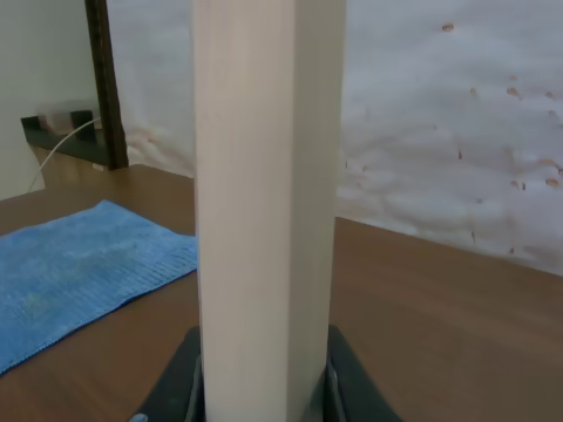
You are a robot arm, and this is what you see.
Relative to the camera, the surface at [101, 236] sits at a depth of 52.4 cm.
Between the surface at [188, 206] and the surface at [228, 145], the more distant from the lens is the surface at [188, 206].
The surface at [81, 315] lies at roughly 36.1 cm from the camera.
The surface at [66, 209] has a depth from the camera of 62.9 cm.
